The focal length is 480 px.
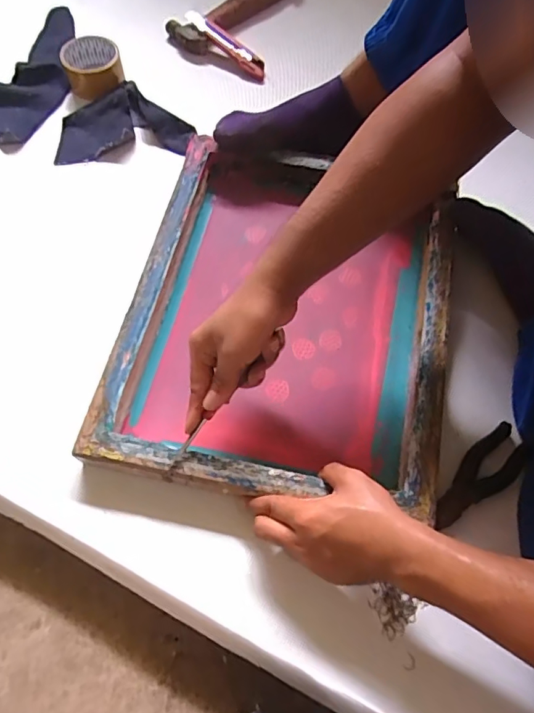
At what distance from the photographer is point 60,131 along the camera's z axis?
687 millimetres

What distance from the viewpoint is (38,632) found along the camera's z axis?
0.501 metres

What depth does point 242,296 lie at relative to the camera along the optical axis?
1.405ft

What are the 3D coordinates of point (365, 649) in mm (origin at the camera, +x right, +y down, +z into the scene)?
(92, 272, 441)

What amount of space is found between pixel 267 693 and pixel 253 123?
659 mm

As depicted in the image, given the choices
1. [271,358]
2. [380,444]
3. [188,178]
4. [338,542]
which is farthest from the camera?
[188,178]

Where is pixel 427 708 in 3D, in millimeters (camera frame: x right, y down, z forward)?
(141, 310, 416)

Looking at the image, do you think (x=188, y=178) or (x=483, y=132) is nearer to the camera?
(x=483, y=132)

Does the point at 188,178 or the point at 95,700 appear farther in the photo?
the point at 188,178

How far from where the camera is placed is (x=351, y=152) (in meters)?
0.410

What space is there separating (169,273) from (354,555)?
369mm

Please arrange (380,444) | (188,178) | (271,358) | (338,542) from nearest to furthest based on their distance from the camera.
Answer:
1. (338,542)
2. (271,358)
3. (380,444)
4. (188,178)

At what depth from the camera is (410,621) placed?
0.451 meters

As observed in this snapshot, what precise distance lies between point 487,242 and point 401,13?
0.857ft

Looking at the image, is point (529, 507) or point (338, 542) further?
point (529, 507)

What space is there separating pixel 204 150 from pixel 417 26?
0.281 m

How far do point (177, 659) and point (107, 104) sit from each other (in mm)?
723

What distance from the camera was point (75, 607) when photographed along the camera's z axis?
1.666 feet

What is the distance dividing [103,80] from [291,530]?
665mm

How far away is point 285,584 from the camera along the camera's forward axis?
1.528 ft

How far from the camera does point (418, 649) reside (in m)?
0.440

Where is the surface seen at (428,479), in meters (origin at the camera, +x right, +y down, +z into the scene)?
(0.159, 0.121, 0.471)

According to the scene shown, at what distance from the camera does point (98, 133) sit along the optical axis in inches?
27.33
